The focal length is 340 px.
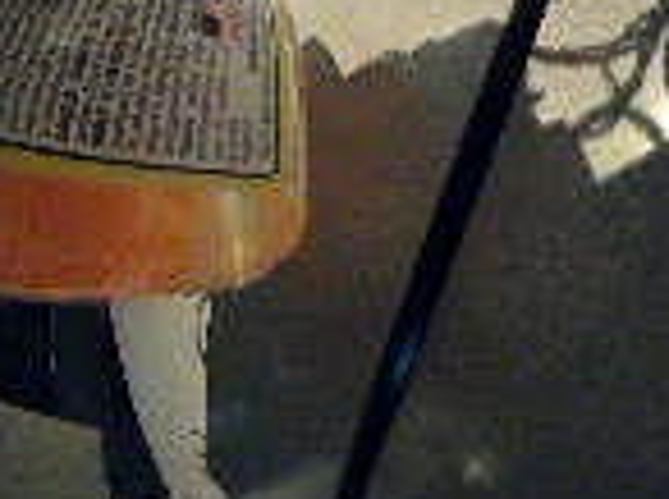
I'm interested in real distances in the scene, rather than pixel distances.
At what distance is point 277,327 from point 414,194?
68 millimetres

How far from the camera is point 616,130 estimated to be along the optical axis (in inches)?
1.68

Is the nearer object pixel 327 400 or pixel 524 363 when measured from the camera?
pixel 524 363

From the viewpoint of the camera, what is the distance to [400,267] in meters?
0.076

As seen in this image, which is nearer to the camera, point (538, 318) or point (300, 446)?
point (538, 318)

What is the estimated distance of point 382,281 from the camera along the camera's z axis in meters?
0.080

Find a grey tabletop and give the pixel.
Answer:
(611, 341)

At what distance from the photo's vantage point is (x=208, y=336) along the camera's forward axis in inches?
6.62

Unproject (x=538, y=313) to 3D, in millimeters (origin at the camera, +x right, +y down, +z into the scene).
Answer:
(36, 13, 55)

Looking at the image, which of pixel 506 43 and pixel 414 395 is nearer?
pixel 506 43

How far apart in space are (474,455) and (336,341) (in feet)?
0.144

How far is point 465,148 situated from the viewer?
0.065 m

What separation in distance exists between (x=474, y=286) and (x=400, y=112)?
4.4 cm

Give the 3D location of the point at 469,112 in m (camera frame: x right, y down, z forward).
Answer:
(0.026, -0.028, 0.062)

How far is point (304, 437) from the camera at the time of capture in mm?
108

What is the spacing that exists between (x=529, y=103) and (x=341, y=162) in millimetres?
52

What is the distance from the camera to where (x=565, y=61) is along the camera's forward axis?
0.049m

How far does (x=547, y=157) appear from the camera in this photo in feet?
0.174
